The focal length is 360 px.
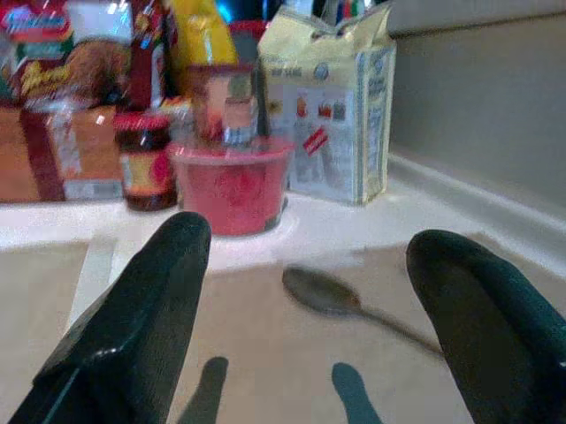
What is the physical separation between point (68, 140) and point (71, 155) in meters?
0.019

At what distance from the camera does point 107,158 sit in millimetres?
422

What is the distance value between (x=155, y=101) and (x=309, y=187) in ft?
0.701

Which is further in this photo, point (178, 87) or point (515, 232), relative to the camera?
point (178, 87)

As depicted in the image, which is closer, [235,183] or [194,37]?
[235,183]

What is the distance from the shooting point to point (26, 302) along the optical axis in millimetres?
254

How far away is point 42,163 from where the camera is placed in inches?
16.17

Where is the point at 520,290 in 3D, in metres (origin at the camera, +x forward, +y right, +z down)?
(0.067, 0.044, 0.015)

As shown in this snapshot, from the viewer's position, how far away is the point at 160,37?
1.344 ft

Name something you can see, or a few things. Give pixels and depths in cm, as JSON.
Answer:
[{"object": "spoon", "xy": [329, 298], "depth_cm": 25.7}]

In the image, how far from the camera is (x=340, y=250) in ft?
1.098

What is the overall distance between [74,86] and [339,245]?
33.7cm

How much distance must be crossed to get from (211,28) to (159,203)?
8.46 inches

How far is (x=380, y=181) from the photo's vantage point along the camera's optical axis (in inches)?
18.36

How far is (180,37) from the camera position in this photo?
1.400 ft

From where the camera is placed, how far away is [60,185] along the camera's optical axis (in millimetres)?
425

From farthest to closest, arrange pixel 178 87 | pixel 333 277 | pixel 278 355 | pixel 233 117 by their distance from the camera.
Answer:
pixel 178 87 > pixel 233 117 > pixel 333 277 > pixel 278 355

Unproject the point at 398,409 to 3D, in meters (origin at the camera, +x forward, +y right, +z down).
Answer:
(0.179, 0.056, 0.098)
